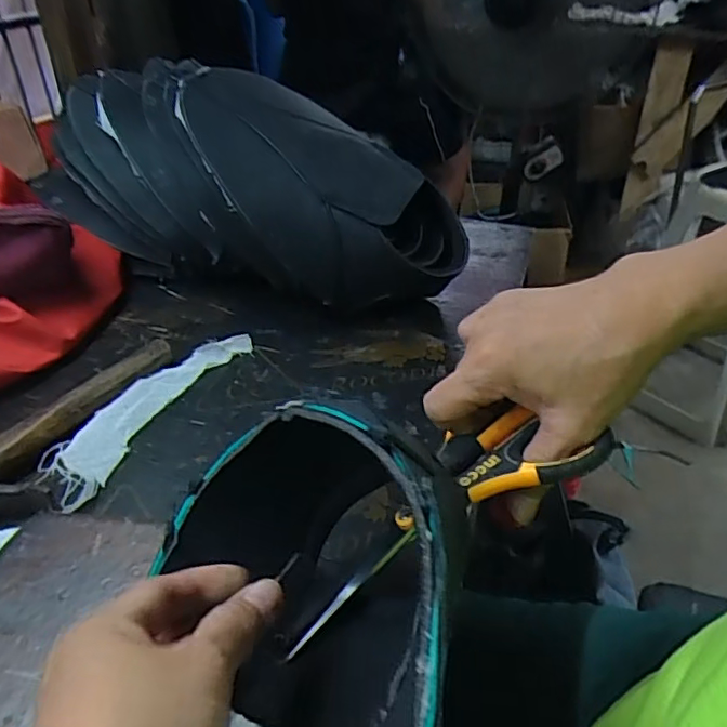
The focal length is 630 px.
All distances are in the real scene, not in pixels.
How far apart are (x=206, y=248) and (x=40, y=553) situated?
0.308 meters

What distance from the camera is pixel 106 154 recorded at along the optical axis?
22.14 inches

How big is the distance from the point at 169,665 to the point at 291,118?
18.02 inches

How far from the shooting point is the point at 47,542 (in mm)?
336

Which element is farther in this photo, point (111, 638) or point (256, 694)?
point (256, 694)

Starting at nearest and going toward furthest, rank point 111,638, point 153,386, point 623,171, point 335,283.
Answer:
point 111,638 → point 153,386 → point 335,283 → point 623,171

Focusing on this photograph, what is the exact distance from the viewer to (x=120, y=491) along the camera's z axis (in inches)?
15.38

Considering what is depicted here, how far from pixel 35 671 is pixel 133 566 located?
62 millimetres

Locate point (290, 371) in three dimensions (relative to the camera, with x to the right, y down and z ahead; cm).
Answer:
(-5.7, 0.6, 49.2)

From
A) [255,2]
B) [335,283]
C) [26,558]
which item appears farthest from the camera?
[255,2]

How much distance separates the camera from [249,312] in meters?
0.559

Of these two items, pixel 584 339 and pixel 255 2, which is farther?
pixel 255 2

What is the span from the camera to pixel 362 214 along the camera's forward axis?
49.8cm

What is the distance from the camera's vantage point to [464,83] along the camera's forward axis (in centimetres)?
132.3

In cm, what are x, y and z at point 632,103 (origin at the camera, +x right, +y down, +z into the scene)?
(72.2, -69.8, 168.7)

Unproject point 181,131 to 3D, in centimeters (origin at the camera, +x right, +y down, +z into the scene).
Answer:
(-14.7, -18.7, 50.5)

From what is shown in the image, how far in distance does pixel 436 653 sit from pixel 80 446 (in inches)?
12.40

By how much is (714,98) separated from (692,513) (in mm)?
1002

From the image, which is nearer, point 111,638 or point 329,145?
point 111,638

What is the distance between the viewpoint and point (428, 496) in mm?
204

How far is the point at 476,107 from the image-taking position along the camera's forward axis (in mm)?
1407

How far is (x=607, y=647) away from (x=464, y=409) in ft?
0.773

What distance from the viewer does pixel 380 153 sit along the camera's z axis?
53.8 centimetres
